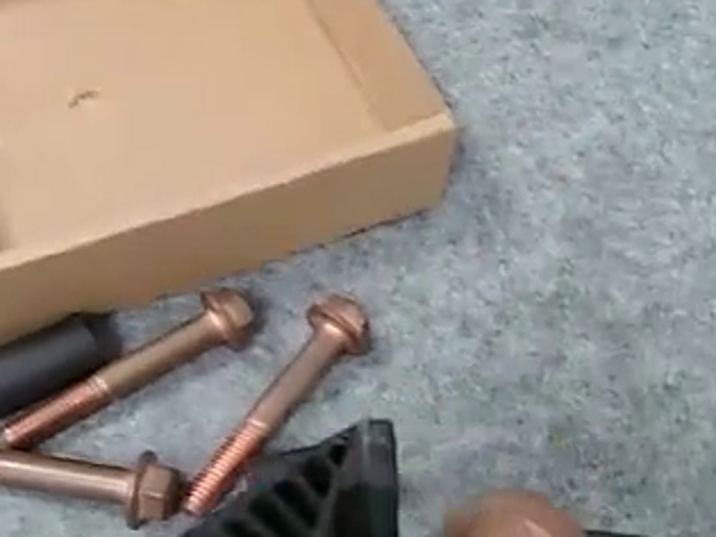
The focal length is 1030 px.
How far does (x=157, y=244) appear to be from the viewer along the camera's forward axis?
0.316 m

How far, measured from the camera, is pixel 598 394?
321 mm

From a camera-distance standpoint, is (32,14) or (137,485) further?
(32,14)

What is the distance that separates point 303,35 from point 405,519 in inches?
7.84

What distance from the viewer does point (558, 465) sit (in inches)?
12.09

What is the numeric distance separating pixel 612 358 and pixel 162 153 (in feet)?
0.569

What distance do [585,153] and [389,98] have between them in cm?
7.7

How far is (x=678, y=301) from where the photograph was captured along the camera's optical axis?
13.43 inches

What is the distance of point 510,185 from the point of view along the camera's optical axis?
374 mm

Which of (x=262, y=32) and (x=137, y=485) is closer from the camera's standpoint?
(x=137, y=485)

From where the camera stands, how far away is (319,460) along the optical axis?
4.84 inches

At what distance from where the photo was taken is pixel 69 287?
315 millimetres

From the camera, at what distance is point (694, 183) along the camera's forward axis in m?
0.372

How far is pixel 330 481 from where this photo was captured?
0.121 m

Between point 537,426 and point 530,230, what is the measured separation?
0.254 ft

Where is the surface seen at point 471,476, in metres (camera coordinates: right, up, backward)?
(0.034, -0.062, -0.306)

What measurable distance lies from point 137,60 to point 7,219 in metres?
0.082

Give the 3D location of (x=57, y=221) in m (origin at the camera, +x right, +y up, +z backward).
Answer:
(-0.101, 0.016, -0.360)

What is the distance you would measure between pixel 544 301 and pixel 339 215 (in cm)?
7.4

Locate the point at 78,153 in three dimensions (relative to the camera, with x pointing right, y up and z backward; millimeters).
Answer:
(-99, 41, -377)
